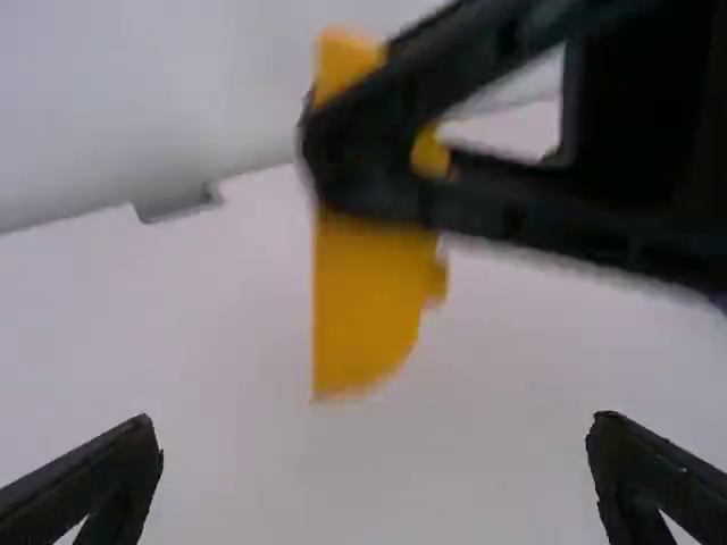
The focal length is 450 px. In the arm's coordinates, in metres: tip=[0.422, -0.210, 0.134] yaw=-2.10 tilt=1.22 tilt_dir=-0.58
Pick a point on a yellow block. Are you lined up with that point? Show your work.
Yellow block: pixel (377, 271)
Where the gripper would land if it went straight down: below the image
Error right in the image ~ -0.005 m
Error up in the image ~ 0.013 m
Image right, in the arm's axes = (cos(yaw), sin(yaw)) = (cos(-2.10), sin(-2.10)) = (-0.505, -0.863)
Image up, in the arm's axes = (-sin(yaw), cos(yaw)) = (0.863, -0.505)
Move = error right * image right + error up * image up = -0.005 * (-0.505, -0.863) + 0.013 * (0.863, -0.505) = (0.014, -0.002) m
Goal = tip + move = (0.422, -0.210) + (0.014, -0.002) = (0.436, -0.212) m
Distance to move = sqrt(0.014**2 + (-0.002)**2) = 0.014 m
Lined up (within 0.02 m)? 0.014 < 0.02, so yes
